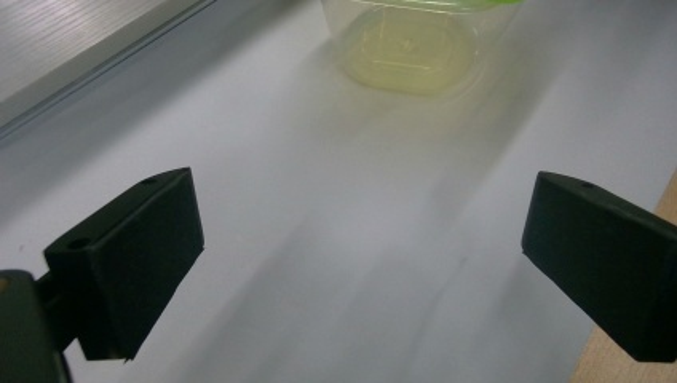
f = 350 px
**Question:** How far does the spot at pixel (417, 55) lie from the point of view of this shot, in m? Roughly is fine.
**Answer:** 0.18

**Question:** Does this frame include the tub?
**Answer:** Yes

